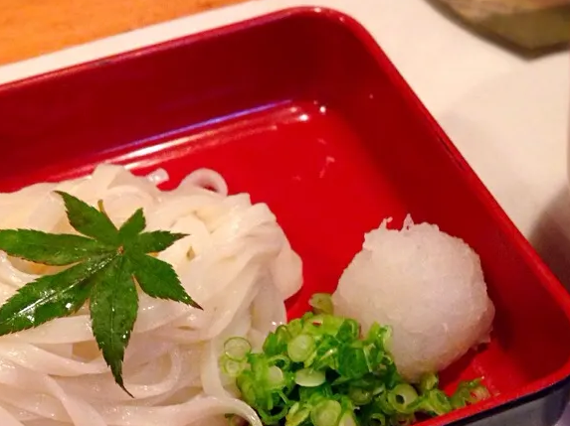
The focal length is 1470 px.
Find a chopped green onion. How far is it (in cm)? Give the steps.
Pixel: (331, 386)
Edges: (222, 370), (484, 396)
Size in pixels = √((484 − 222)² + (396 − 370)²) = 263 px
Physical size ≈ 6.5 cm
Depth = focal length × physical size / size in pixels = 1470 × 6.5 / 263 = 36.3 cm
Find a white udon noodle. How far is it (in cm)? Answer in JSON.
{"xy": [54, 363], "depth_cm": 36.1}
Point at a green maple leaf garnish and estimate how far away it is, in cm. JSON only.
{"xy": [84, 277], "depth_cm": 36.0}
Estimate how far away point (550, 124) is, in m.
0.444
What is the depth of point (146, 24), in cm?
48.3
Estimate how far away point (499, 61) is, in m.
0.464
